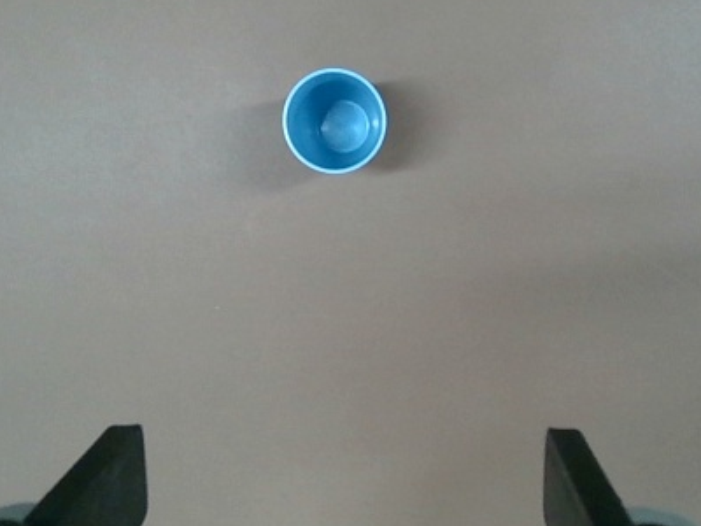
The camera is separated from pixel <207, 209> by 61.7 centimetres.
The depth of pixel <283, 288> is 62.6 centimetres.
Pixel <381, 323> appears at a camera distance of 62.8 centimetres.
